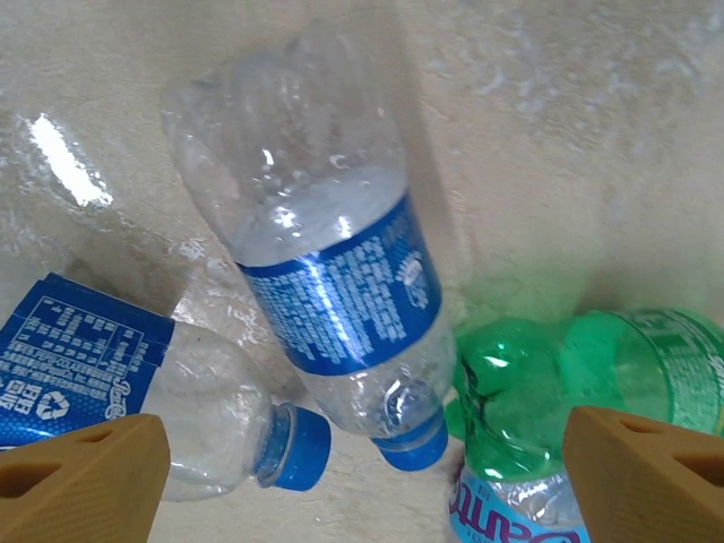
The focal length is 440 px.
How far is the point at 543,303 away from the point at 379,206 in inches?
4.90

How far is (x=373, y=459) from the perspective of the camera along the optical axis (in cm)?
22.1

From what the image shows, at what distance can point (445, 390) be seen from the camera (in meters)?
0.148

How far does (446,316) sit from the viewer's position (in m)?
0.145

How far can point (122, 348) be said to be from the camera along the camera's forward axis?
5.28 inches

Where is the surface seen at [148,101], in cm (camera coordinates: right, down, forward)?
(-6.7, -5.4, 14.0)

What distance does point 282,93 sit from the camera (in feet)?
0.337

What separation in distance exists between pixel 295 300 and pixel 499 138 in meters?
0.103

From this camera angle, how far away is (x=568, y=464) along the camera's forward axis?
9.1 cm

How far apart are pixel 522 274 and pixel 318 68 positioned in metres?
0.129

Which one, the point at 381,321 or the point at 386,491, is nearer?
the point at 381,321

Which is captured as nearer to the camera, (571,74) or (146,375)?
(146,375)

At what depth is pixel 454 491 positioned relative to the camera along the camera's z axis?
0.226m

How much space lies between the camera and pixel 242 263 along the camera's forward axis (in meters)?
0.116

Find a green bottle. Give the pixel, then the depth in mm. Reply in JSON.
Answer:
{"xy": [565, 373], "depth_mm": 157}

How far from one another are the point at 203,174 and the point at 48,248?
82 millimetres

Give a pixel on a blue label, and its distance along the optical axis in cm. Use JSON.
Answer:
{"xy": [328, 272], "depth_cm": 11.2}

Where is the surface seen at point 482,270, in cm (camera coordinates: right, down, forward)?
(5.3, 0.1, 18.8)

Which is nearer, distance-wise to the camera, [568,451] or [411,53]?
[568,451]
